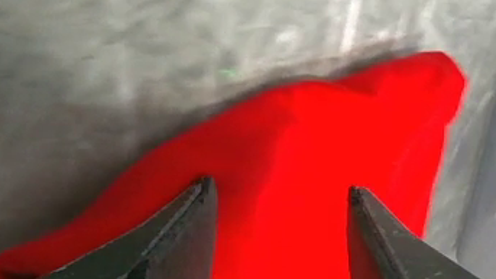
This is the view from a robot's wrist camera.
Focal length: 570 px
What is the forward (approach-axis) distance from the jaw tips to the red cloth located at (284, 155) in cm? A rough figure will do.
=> 3
